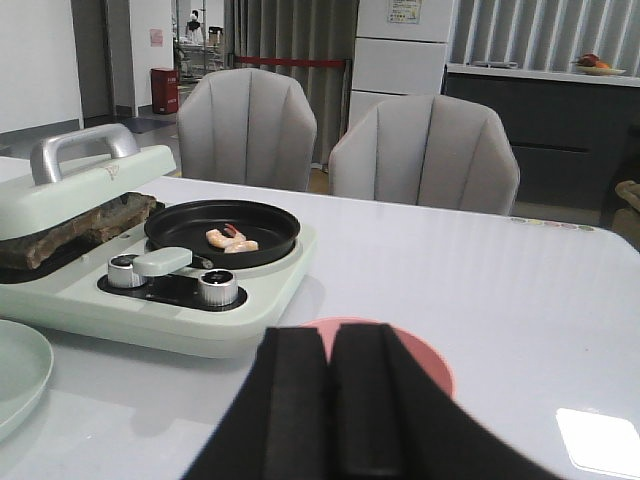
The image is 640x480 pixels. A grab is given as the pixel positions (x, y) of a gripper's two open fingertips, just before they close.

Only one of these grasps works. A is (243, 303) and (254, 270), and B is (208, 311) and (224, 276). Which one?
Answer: B

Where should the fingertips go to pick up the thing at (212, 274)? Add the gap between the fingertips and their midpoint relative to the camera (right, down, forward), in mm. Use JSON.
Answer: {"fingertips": [[185, 293], [249, 292]], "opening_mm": 53, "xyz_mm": [-85, 55, 419]}

